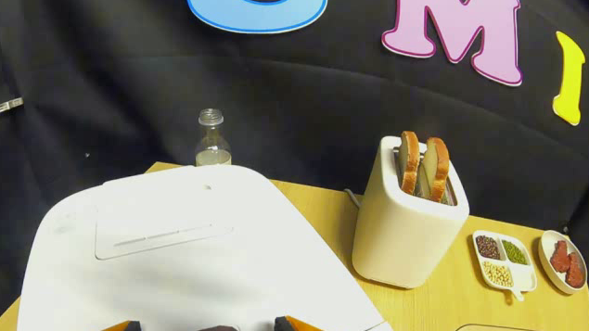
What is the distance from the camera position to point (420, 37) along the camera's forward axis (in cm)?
50.2

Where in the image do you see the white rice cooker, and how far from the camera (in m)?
[202,261], 0.178 m

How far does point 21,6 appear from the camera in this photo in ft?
1.297

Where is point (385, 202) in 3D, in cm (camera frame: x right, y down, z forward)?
(11.6, 4.8, 35.7)

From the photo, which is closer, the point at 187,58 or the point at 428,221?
the point at 428,221

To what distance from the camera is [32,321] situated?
0.327 feet

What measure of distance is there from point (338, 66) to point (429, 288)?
461 millimetres

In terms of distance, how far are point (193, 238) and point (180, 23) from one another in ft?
1.682

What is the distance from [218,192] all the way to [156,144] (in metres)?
0.466

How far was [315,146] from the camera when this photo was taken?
24.95 inches

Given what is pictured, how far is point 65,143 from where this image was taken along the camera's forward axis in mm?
599

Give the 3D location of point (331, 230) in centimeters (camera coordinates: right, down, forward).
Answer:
(6.8, 12.3, 50.2)

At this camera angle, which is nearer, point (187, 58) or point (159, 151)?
point (187, 58)

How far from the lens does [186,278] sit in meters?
0.163

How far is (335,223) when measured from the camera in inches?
20.47

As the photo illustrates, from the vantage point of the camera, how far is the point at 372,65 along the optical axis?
540 millimetres

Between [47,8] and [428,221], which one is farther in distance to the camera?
[47,8]

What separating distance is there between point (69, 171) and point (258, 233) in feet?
2.320
